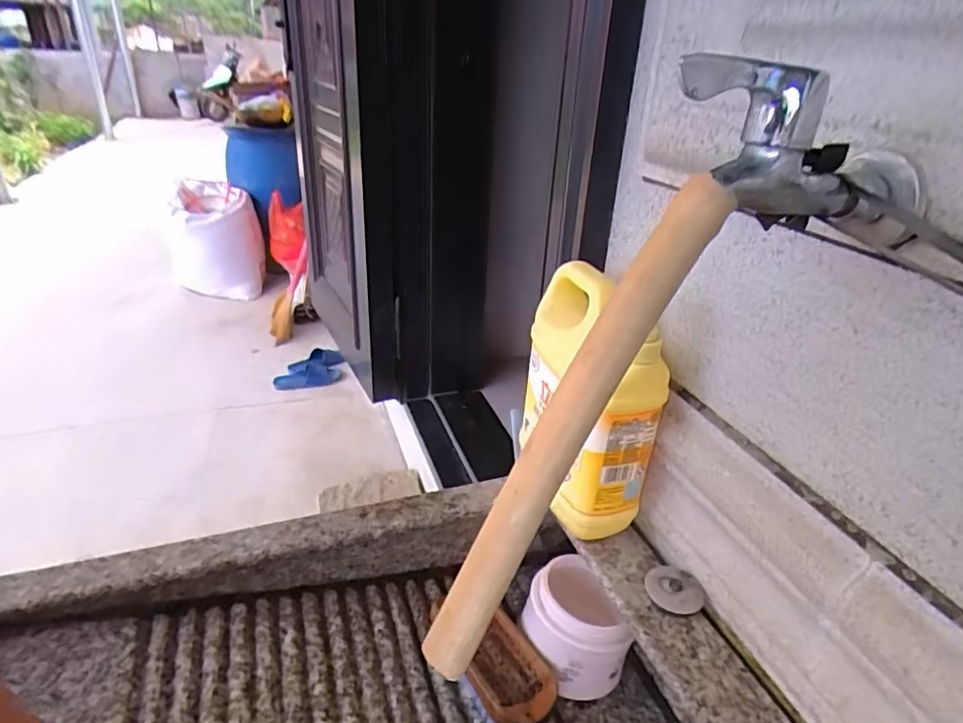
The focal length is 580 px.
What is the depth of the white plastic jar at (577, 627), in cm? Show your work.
Edges: (543, 566), (612, 690)
Real size ≈ 12.7 cm
Size in pixels = √((612 - 543)² + (690 - 566)²) = 142 px
Depth = focal length × real size / size in pixels = 580 × 12.7 / 142 = 51.9 cm
